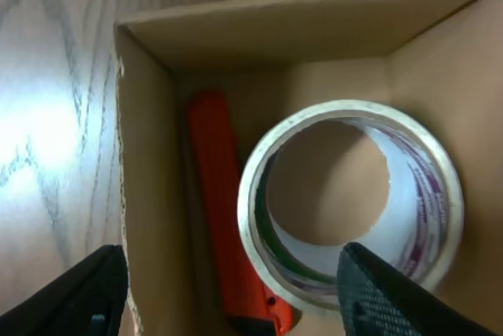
1. If the gripper sweeps from the far right of the camera view to the far left, does it pass the tape roll seen at (412,238) after or before passing its current position?
before
2. Counting pixel columns from the left edge, does the box seen at (463,45) come before the middle column?
no
